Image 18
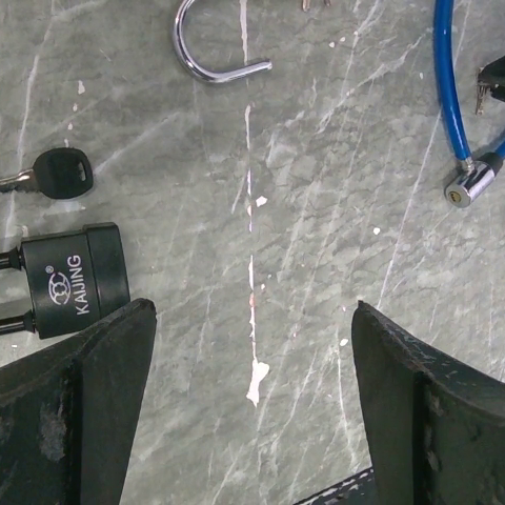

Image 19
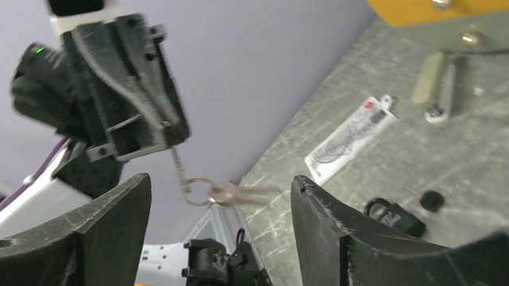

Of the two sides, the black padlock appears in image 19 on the right.
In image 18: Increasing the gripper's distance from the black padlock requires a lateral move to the right.
